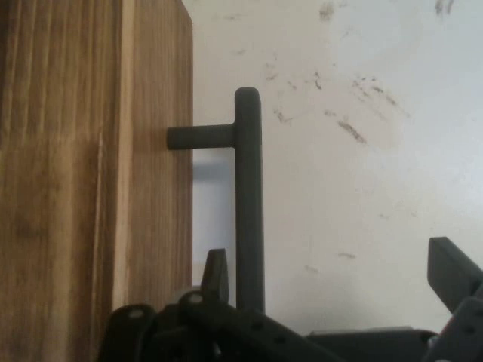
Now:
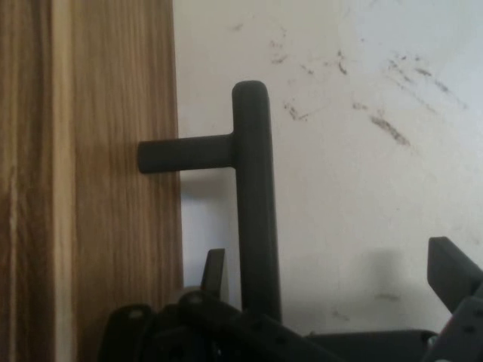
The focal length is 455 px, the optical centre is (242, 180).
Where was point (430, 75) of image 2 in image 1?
[382, 92]
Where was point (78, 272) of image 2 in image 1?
[132, 198]
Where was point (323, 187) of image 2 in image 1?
[301, 172]
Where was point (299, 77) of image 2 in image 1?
[286, 90]
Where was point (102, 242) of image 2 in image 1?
[144, 186]
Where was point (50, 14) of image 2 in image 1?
[122, 38]
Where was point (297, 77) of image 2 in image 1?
[284, 90]
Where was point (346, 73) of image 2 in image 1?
[320, 88]
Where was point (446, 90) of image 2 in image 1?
[394, 103]
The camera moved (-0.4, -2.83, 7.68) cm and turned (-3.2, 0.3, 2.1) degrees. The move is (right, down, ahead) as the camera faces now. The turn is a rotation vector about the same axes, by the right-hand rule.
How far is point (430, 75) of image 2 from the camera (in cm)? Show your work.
Same point in image 1: (382, 92)
Lens distortion: small
Corrected for the turn = (382, 92) rotated by (3.2, -0.3, -2.1) degrees = (377, 60)
Parallax in x = 377 - 430 = -53 px
Pixels from centre = 377 - 242 = 135 px
Depth = (focal length * move right - pixels from centre * move ahead) / parallax = (455 * (-0.4) - 135 * 7.68) / (-53) = (-182 - 1036.8) / (-53) = -1218.8 / (-53) = 23.0 cm
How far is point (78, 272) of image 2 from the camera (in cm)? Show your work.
Same point in image 1: (132, 198)
Lens distortion: small
Corrected for the turn = (132, 198) rotated by (3.2, -0.3, -2.1) degrees = (130, 177)
Parallax in y = 177 - 272 = -95 px
Pixels from centre = 177 - 180 = -3 px
Depth = (focal length * move down - pixels from centre * move ahead) / parallax = (455 * (-2.83) - (-3) * 7.68) / (-95) = (-1287.65 - (-23.04)) / (-95) = -1264.61 / (-95) = 13.3 cm
